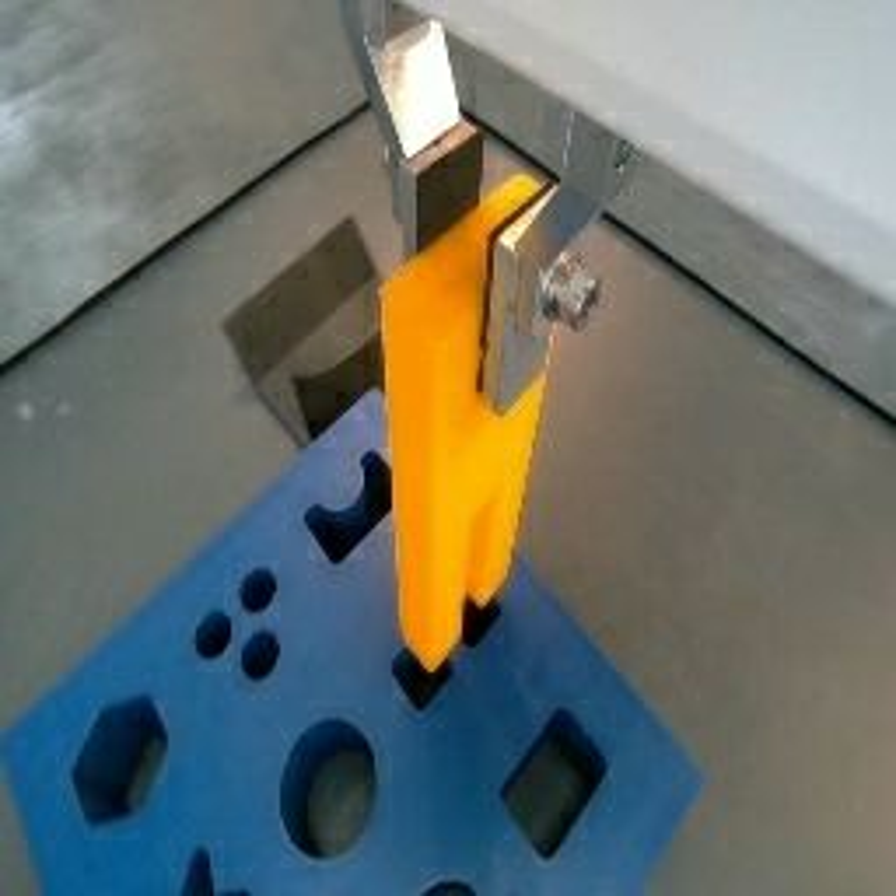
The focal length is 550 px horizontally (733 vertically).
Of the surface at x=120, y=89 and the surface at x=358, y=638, the surface at x=358, y=638 is lower.
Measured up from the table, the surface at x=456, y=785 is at 49mm.
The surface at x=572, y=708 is 49mm above the table.
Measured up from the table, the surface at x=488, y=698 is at 49mm.
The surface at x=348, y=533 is 30mm above the table.
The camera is 309mm above the table.
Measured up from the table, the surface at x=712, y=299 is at 0mm.
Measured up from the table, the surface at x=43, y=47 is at 112mm.
